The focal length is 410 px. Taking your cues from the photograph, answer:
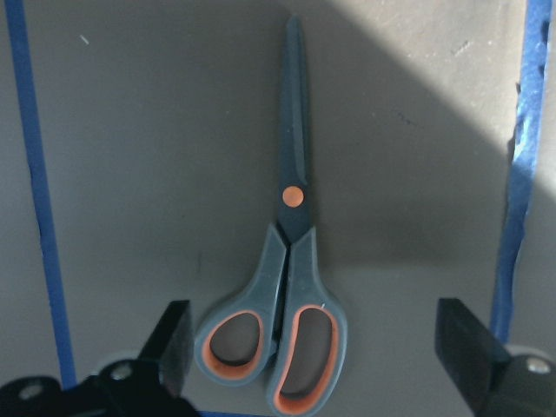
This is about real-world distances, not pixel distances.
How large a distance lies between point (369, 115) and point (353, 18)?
0.139ft

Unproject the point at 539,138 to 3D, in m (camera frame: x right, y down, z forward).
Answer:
(0.112, -0.030, 0.179)

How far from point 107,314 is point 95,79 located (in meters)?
0.12

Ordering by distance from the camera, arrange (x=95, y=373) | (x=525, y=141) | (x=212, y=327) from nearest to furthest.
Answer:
(x=525, y=141)
(x=212, y=327)
(x=95, y=373)

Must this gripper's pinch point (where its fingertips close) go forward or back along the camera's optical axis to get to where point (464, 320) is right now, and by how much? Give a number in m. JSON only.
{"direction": "back", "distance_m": 0.036}

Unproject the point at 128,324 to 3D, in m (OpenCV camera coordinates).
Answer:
(-0.087, 0.065, 0.225)

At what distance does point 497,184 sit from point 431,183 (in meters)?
0.03

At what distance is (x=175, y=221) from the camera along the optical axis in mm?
208

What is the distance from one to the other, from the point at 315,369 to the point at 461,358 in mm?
107

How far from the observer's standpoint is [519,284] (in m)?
0.19

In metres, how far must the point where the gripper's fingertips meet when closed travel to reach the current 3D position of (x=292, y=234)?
0.04

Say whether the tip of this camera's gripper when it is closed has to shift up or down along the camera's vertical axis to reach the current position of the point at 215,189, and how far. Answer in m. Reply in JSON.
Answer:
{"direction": "up", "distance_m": 0.047}

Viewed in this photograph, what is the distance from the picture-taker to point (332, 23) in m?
0.18

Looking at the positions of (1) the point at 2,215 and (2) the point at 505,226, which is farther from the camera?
(1) the point at 2,215

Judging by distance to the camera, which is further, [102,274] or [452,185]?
[102,274]

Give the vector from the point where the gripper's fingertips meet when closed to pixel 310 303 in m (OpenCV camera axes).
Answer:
(0.001, 0.008, 0.037)

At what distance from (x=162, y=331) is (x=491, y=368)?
9.2 centimetres

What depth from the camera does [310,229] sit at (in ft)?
0.64

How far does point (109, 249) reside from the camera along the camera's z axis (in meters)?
0.22

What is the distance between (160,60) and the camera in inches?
7.51

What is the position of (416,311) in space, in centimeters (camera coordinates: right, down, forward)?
(6.6, 5.2, 20.3)

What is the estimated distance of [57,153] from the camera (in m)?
0.21

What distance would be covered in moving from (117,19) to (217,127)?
68mm

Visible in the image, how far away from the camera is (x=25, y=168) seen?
0.21m

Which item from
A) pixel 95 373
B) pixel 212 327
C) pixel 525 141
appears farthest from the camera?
pixel 95 373

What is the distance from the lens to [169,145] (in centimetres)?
19.9

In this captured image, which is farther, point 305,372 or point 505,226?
point 305,372
